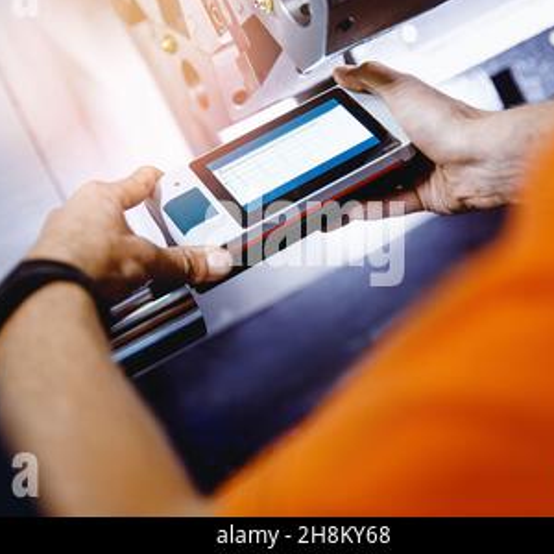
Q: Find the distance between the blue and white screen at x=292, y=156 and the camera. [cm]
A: 59.4 centimetres
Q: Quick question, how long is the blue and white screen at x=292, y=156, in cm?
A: 10.0 centimetres
